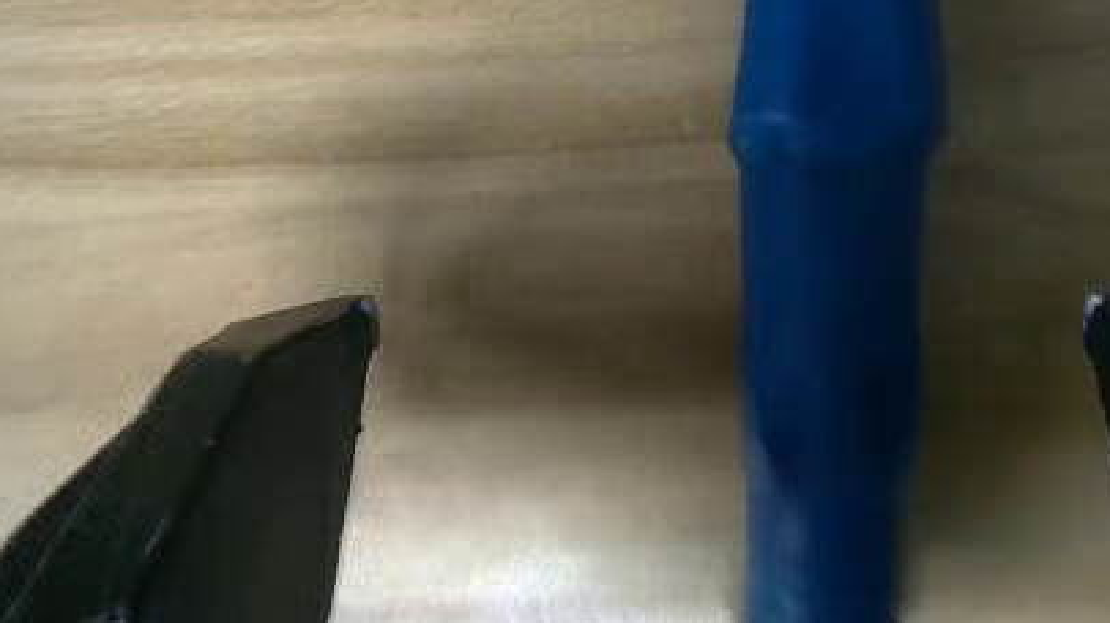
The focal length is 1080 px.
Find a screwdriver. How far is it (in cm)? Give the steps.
Pixel: (843, 110)
Opposite edges: (744, 313), (916, 314)
Size in pixels = sqrt((916 - 744)**2 + (314 - 313)**2) = 172 px
True size ~ 1.6 cm
Depth = focal length * true size / size in pixels = 1080 * 1.6 / 172 = 10.0 cm
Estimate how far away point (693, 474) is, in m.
0.12
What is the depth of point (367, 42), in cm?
11.8
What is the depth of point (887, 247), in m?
0.10
